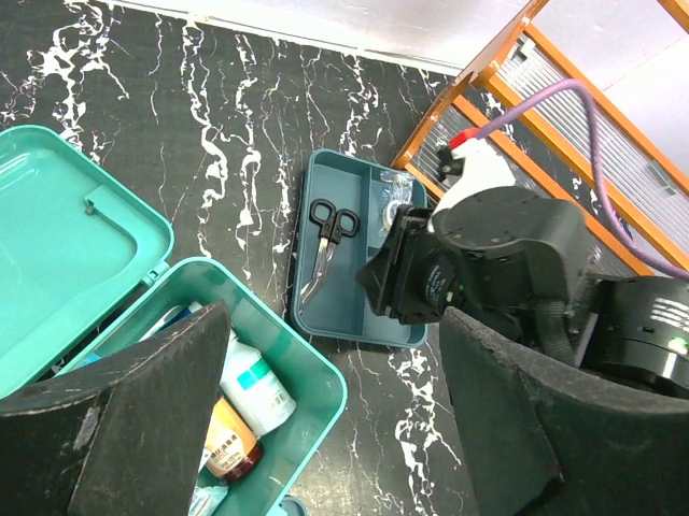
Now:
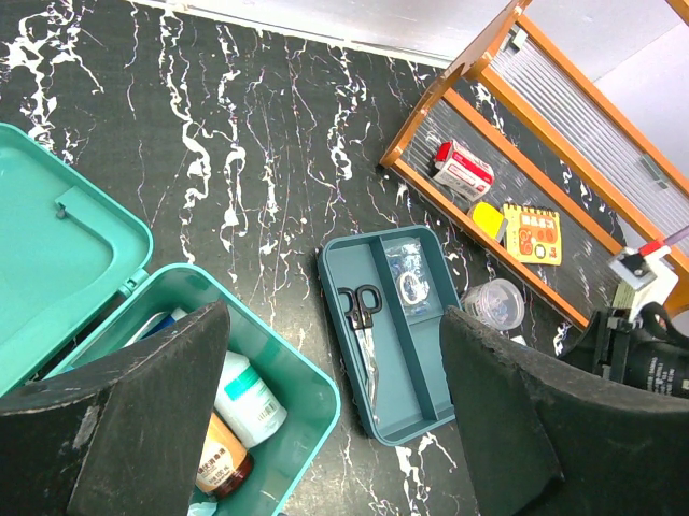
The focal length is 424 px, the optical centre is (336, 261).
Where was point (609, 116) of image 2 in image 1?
[617, 123]
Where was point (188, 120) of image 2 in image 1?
[207, 125]
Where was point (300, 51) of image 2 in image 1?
[315, 59]
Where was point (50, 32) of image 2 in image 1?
[81, 42]
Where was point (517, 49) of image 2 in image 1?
[525, 58]
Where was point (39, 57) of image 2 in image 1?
[70, 65]
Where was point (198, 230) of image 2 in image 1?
[215, 229]
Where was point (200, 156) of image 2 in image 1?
[218, 159]
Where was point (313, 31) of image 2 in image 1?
[328, 40]
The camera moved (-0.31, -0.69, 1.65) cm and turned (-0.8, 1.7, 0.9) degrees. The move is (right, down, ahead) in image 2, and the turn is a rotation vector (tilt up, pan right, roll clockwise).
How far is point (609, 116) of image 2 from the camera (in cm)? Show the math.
Same point in image 1: (617, 123)
Lens distortion: small
Corrected for the turn = (617, 123) rotated by (0.8, -1.7, -0.9) degrees = (598, 115)
Shift in x = 598 - 609 = -11 px
Pixels from centre = 598 - 336 = 262 px
Depth = (focal length * move right - pixels from centre * move ahead) / shift = (424 * (-0.31) - 262 * 1.65) / (-11) = (-131.44 - 432.3) / (-11) = -563.74 / (-11) = 51.2 cm
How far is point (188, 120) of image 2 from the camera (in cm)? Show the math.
Same point in image 1: (207, 125)
Lens distortion: small
Corrected for the turn = (207, 125) rotated by (0.8, -1.7, -0.9) degrees = (190, 119)
Shift in x = 190 - 188 = 2 px, too small to triangulate
Depth: about 44.2 cm
